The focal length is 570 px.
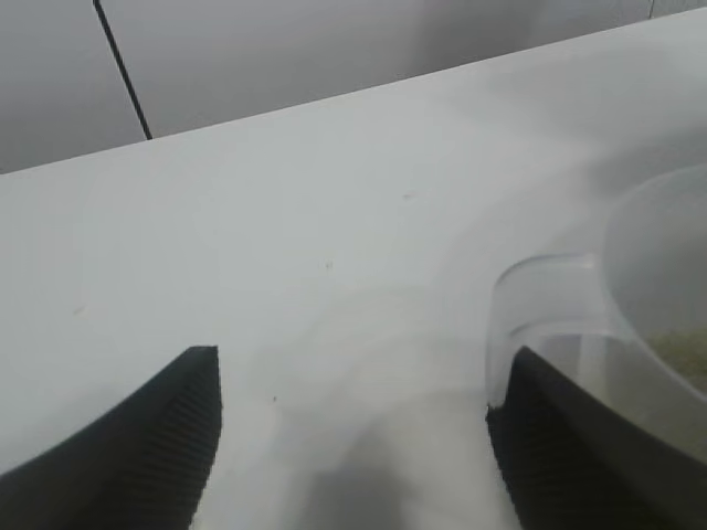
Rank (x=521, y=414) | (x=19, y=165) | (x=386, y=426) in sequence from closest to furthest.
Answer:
1. (x=521, y=414)
2. (x=386, y=426)
3. (x=19, y=165)

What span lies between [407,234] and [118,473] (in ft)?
0.60

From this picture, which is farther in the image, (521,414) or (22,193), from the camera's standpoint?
(22,193)

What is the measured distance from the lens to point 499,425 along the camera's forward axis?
4.59 inches

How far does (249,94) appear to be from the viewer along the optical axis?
0.37m

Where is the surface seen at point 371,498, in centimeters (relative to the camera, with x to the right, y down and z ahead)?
(0.3, 7.0, 16.2)

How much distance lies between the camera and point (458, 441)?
17.2 centimetres

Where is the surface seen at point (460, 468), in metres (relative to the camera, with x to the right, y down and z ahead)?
(0.028, 0.063, 0.166)

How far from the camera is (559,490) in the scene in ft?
0.29

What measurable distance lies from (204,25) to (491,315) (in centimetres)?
24.9

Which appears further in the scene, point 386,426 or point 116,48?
point 116,48

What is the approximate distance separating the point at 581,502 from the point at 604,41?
35.9cm

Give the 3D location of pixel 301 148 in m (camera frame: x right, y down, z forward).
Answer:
(-0.033, -0.054, 0.304)

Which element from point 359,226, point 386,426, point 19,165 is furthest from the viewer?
point 19,165

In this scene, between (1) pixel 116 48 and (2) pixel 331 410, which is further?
(1) pixel 116 48

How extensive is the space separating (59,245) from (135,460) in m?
0.21

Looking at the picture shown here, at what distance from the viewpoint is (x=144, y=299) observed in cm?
22.7

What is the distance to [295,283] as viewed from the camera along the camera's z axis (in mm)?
227

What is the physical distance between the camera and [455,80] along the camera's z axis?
0.35 metres

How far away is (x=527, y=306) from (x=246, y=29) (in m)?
0.25

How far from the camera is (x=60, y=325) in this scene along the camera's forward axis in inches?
8.69

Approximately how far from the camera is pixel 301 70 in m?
0.38

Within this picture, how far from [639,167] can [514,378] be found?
19.7 centimetres
